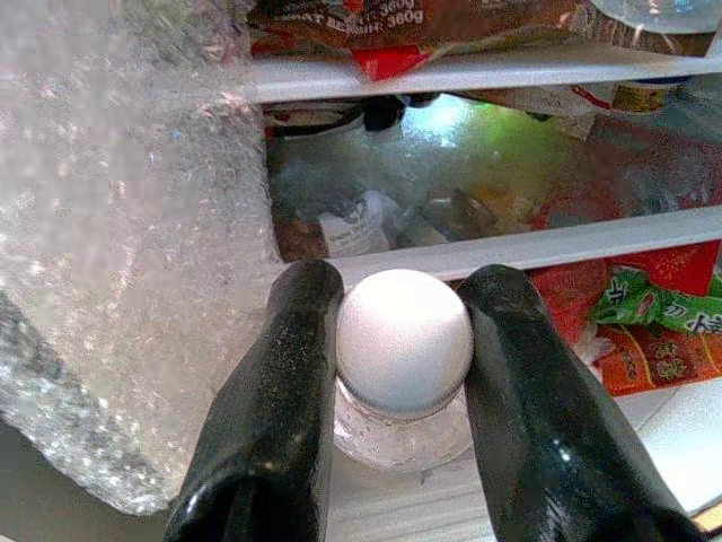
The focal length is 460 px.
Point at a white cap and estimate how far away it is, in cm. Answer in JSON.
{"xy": [404, 339], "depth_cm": 8.6}
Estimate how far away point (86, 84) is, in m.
0.135
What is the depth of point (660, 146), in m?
0.506
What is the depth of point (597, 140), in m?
0.511
